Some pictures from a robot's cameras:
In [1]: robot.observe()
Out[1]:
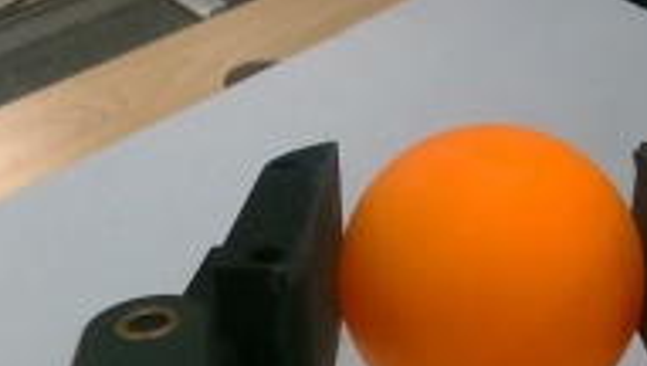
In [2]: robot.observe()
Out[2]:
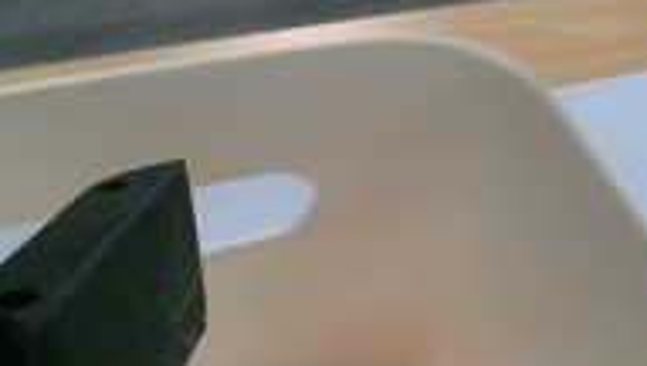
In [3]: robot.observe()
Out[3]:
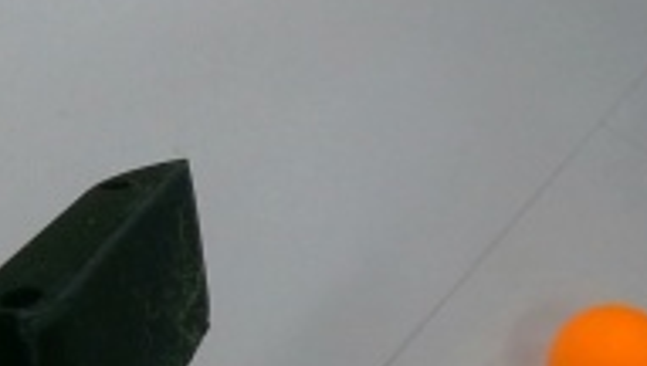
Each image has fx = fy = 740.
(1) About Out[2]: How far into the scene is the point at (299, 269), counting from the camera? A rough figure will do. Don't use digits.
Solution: Twenty-two centimetres
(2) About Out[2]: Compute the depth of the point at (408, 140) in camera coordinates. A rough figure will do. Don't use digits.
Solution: Nineteen centimetres
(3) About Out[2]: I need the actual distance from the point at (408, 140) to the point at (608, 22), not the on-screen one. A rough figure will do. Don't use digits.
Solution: Thirty-three centimetres
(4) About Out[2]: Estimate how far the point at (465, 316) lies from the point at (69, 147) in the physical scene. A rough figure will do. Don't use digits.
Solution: Twelve centimetres
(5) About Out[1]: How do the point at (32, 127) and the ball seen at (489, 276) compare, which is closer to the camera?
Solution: The ball seen at (489, 276)
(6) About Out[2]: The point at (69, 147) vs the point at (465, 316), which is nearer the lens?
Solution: The point at (69, 147)
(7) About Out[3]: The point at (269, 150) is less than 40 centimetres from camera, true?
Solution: Yes
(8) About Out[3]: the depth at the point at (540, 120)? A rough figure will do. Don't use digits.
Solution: Thirty-two centimetres
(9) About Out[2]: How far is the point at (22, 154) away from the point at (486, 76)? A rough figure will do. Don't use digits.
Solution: Ten centimetres
